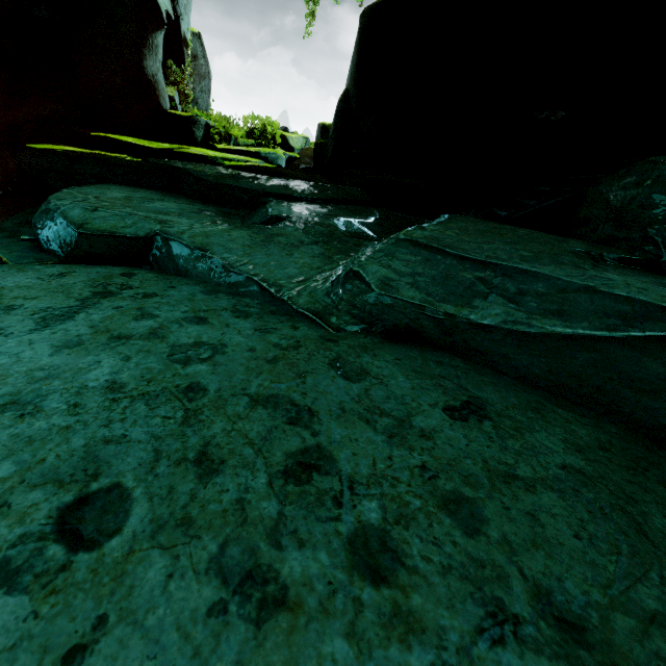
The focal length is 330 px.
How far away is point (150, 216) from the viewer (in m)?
3.49

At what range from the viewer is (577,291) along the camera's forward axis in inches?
67.6

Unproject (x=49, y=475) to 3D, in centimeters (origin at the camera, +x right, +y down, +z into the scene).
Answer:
(-81, 41, 95)

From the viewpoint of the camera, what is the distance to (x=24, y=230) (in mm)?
4691

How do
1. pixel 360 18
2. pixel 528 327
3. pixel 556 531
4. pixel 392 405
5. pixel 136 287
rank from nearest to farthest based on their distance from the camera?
pixel 556 531 < pixel 392 405 < pixel 528 327 < pixel 136 287 < pixel 360 18

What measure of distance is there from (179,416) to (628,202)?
361 cm

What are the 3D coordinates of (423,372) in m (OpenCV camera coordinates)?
(0.46, 0.20, 1.69)

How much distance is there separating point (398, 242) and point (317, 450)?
5.82 feet

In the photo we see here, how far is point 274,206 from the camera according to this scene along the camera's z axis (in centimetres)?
477

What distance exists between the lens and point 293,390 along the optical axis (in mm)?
1415

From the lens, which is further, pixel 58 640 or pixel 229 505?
pixel 229 505

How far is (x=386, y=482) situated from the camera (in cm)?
104

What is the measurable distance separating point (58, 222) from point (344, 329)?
10.7 feet

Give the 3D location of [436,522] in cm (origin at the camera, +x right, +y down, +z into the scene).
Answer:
(29, 54, 94)

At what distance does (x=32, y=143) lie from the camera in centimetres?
783

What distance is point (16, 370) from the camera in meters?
1.38

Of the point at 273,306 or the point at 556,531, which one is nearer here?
the point at 556,531

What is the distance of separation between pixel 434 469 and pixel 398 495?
18 centimetres

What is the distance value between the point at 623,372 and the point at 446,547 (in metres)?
1.22

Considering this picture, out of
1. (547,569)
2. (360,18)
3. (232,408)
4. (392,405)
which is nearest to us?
(547,569)

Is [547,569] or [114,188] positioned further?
[114,188]

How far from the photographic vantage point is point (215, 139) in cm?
1018

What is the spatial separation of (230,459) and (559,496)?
1073 mm
